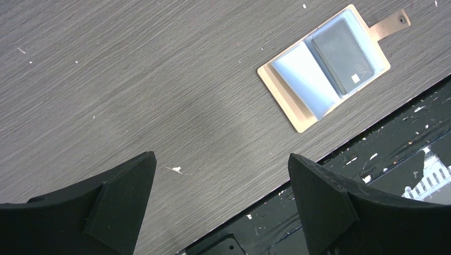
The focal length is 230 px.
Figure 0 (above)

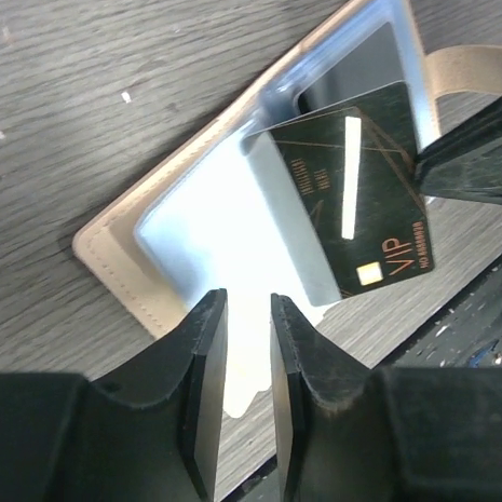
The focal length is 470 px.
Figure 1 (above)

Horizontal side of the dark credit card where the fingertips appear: left
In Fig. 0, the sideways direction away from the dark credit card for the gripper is left.
